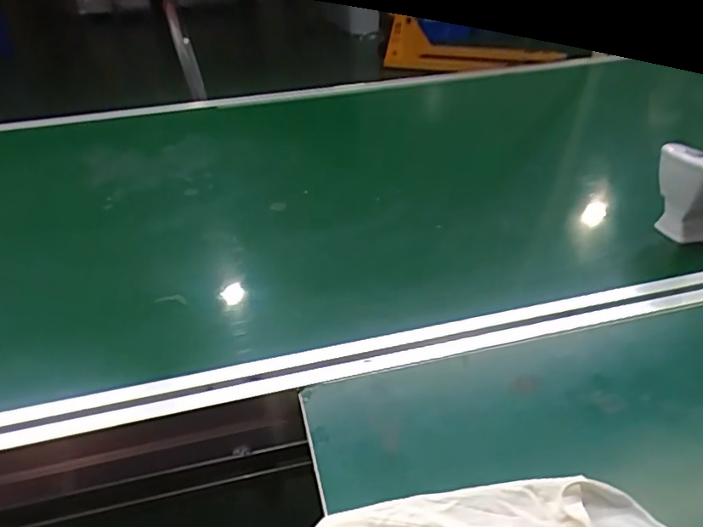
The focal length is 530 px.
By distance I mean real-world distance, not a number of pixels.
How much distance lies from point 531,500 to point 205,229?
2.000 feet

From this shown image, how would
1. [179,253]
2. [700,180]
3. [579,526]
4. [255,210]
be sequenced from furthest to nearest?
1. [179,253]
2. [255,210]
3. [700,180]
4. [579,526]

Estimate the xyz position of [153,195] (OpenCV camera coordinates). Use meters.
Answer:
(-0.296, -0.101, 0.793)

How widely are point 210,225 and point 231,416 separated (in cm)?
44.0

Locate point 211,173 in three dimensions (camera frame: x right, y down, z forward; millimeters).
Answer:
(-202, -129, 765)

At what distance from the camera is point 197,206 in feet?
2.533

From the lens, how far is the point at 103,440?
0.396 m

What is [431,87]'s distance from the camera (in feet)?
3.906

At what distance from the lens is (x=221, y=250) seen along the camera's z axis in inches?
33.49

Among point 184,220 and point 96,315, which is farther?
point 96,315

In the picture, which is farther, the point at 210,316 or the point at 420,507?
the point at 210,316

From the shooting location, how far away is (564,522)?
0.316 metres

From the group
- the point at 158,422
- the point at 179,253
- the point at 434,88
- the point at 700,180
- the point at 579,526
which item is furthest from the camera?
the point at 434,88

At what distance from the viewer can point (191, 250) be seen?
2.808ft

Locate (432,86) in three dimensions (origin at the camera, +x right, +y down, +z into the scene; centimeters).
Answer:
(17.8, -39.3, 118.5)

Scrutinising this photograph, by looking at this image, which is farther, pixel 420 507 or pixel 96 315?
pixel 96 315

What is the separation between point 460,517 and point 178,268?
0.680 meters

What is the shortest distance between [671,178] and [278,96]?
0.759 m

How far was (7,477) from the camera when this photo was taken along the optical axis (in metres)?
0.388

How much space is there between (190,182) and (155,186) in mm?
55

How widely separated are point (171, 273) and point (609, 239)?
1620 mm

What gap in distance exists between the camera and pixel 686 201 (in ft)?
1.818

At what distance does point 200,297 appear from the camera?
938 mm
